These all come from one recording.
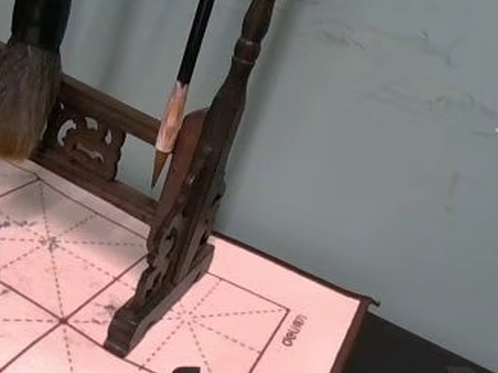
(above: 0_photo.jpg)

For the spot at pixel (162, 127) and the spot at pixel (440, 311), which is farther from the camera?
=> the spot at pixel (440, 311)
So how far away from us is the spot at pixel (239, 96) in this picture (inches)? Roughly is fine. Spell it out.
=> twelve inches
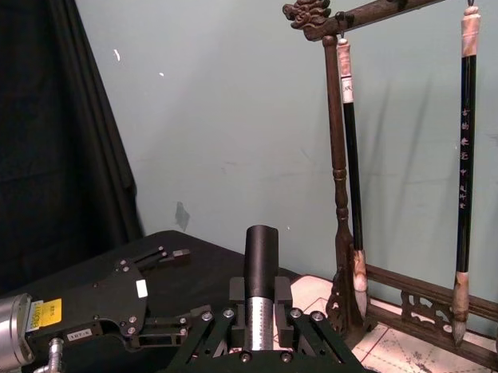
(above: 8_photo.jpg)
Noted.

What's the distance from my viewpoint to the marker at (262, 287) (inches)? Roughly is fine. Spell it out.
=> six inches
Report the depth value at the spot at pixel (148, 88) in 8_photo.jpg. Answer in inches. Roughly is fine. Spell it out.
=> twenty-seven inches
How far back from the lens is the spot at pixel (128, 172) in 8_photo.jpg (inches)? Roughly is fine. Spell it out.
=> thirty-four inches
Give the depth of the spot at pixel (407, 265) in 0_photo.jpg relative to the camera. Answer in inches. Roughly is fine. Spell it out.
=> sixteen inches
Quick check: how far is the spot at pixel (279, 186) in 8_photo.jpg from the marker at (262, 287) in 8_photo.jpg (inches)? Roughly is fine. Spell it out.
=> fourteen inches
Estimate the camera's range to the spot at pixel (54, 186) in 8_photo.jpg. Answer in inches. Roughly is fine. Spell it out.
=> thirty-two inches
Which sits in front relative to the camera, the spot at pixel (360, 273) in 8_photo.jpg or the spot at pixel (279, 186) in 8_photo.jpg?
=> the spot at pixel (360, 273) in 8_photo.jpg
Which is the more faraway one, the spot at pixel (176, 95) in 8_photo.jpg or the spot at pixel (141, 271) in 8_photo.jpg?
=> the spot at pixel (176, 95) in 8_photo.jpg
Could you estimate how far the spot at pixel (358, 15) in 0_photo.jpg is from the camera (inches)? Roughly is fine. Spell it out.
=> fifteen inches
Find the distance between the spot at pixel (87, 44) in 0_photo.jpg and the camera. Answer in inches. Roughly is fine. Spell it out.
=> eighteen inches
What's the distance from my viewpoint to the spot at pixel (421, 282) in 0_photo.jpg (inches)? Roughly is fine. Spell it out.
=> sixteen inches
